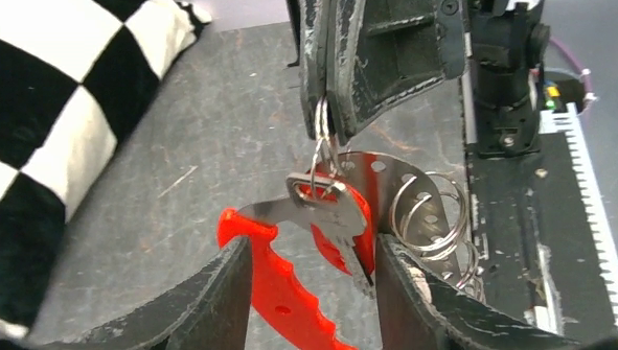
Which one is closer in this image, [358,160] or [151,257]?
[358,160]

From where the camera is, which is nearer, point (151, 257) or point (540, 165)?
point (540, 165)

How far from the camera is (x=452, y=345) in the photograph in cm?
6.5

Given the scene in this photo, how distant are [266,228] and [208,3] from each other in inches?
32.82

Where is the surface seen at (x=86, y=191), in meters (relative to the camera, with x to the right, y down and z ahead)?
(-0.314, 0.024, 0.641)

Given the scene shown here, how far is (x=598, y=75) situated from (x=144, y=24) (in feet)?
2.199

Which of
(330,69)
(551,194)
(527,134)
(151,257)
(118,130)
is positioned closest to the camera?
(330,69)

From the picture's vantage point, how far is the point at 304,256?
1.675ft

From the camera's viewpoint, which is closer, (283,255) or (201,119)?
(283,255)

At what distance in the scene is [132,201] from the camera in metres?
0.641

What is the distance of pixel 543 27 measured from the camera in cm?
46.9

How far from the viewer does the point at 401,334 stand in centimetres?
9.7

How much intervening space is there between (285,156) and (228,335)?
52.1 centimetres

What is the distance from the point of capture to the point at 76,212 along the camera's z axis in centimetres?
65.6

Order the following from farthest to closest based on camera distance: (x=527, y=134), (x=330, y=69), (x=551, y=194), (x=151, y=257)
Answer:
(x=151, y=257) > (x=527, y=134) > (x=551, y=194) > (x=330, y=69)

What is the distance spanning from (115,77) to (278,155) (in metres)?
0.278

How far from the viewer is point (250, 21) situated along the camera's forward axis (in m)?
0.900

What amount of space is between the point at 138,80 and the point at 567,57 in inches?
24.86

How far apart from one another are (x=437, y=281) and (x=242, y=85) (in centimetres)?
68.5

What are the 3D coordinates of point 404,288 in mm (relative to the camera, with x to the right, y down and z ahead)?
(21, 25, 98)

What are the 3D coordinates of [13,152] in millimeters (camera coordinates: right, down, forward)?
(-345, -27, 530)

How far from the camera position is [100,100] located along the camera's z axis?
64.7 cm

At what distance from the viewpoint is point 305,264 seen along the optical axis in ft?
1.648
